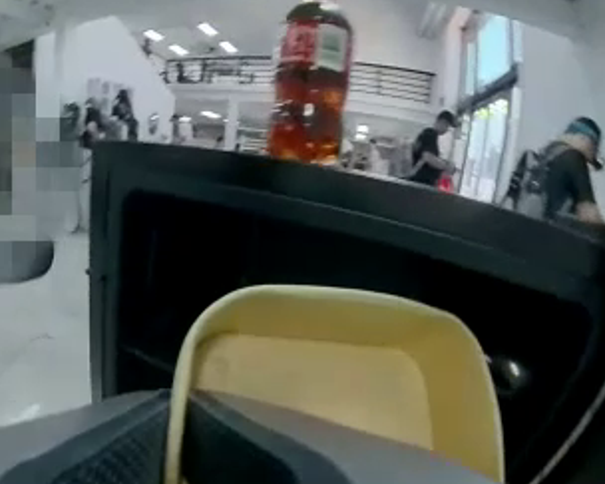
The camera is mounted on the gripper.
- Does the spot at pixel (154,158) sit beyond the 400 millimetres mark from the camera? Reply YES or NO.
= NO
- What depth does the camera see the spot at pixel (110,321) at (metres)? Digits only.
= 0.226
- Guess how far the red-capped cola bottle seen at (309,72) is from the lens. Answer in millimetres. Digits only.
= 234
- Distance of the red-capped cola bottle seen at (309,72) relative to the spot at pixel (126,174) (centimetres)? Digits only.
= 16.8
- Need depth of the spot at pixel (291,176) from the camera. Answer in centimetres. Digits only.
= 18.5
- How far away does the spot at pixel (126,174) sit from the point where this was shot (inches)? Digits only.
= 7.8
